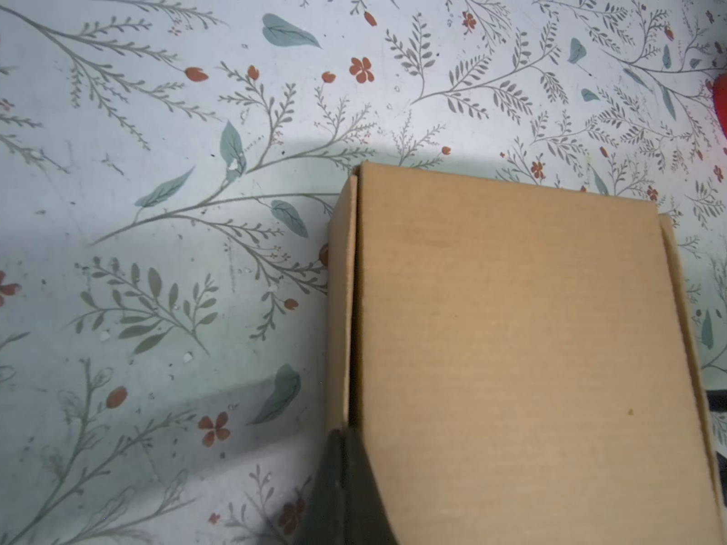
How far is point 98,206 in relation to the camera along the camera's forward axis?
119 mm

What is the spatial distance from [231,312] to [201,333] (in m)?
0.014

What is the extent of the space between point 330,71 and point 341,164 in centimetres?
5.3

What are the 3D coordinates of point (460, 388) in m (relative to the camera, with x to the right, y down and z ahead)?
(0.033, 0.037, 0.108)

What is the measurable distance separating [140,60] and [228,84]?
0.038 metres

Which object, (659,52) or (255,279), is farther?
(659,52)

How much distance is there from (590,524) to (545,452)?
2.7cm

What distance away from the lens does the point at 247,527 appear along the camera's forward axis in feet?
0.402

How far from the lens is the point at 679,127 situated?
0.327m

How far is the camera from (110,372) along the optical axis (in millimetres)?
112

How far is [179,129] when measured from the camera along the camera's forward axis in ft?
0.448

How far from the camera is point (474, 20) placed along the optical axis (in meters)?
0.232

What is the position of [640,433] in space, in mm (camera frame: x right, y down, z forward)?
(106, 58, 125)

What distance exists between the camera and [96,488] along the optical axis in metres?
0.105

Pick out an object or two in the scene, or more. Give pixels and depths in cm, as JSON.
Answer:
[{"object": "lid", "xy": [516, 330], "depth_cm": 11.9}]

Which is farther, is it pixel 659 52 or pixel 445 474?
pixel 659 52

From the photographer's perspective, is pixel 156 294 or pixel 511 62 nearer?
pixel 156 294

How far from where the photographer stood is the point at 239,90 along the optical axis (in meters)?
0.151
